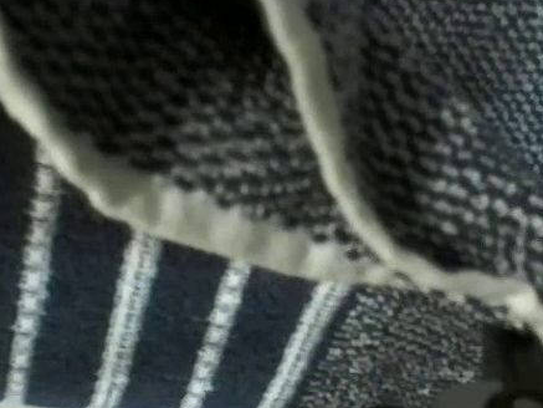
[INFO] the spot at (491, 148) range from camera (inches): 6.3
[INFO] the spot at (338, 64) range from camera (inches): 6.4
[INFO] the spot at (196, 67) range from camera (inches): 6.9
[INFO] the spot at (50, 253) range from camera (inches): 8.1
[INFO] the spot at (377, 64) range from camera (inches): 6.5
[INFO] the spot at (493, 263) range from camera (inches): 6.1
